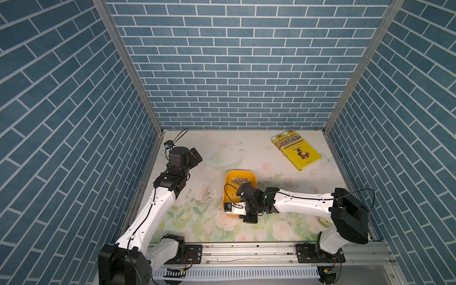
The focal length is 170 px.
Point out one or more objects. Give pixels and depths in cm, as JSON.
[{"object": "yellow paperback book", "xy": [302, 156], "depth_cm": 105.4}]
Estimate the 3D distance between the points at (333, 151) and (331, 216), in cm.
85.9
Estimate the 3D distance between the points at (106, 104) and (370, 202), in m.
1.318
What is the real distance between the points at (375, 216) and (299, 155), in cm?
46.4
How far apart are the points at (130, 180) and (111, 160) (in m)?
0.186
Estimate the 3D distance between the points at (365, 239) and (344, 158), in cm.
75.1
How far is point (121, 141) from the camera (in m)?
0.853
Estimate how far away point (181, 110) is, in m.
1.140
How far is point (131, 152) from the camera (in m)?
0.936
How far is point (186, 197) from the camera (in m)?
0.922
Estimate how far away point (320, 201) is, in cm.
49.0
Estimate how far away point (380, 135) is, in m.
0.812
